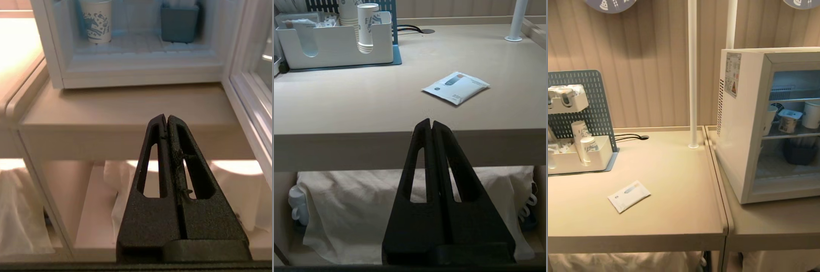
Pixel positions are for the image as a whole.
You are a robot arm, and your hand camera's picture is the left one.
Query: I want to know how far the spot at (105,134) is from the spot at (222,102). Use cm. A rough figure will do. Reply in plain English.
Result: Straight-line distance, the spot at (105,134) to the spot at (222,102): 23 cm.
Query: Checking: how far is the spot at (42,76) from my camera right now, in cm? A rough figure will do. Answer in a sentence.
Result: Along the camera's viewing axis, the spot at (42,76) is 54 cm out.
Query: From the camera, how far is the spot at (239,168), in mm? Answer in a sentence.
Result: From where the picture was taken, the spot at (239,168) is about 656 mm away.
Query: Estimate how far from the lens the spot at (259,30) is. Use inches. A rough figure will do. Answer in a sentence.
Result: From where the picture was taken, the spot at (259,30) is about 15 in away.
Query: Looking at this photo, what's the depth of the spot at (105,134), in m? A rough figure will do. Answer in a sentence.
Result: The depth of the spot at (105,134) is 0.44 m.
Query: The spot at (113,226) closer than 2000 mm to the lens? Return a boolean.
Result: true
